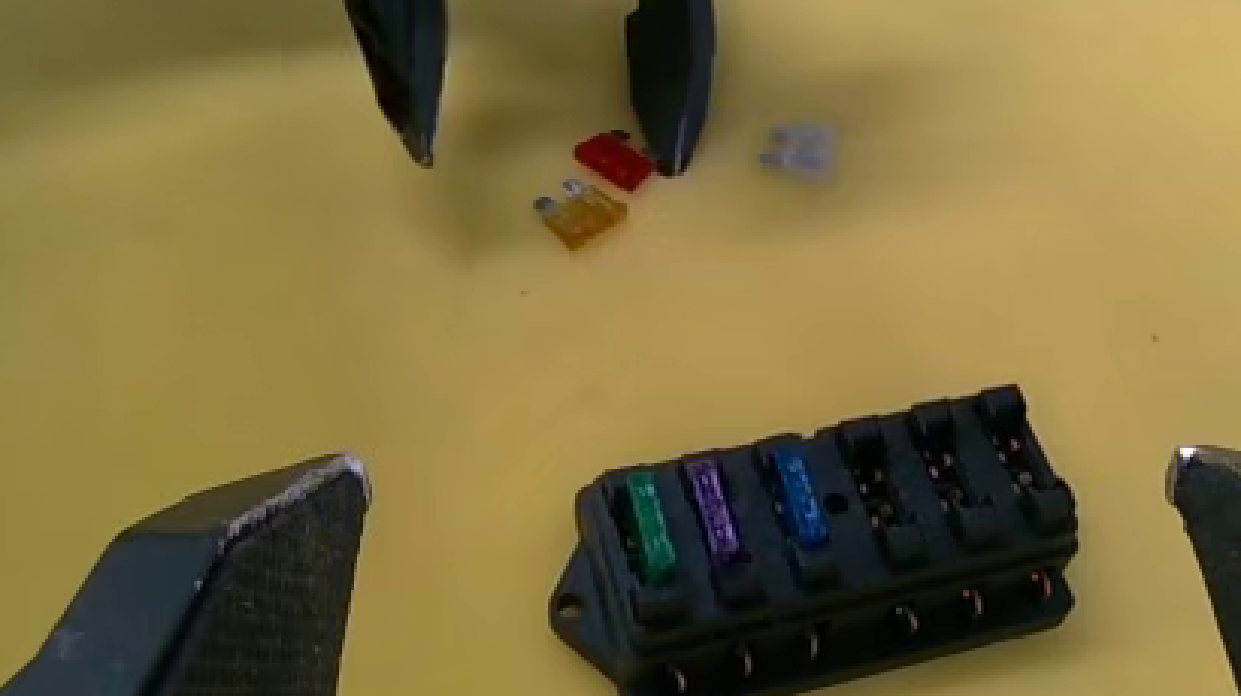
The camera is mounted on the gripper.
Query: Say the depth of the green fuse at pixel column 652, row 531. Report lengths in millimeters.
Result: about 215 mm
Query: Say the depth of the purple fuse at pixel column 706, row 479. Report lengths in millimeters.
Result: about 221 mm
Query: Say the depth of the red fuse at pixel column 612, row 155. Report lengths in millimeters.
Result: about 305 mm
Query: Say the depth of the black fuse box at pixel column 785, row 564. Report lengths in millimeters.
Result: about 218 mm
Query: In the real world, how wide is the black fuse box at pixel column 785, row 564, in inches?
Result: about 1.9 in
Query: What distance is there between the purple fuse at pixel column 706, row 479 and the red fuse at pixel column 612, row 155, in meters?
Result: about 0.116 m
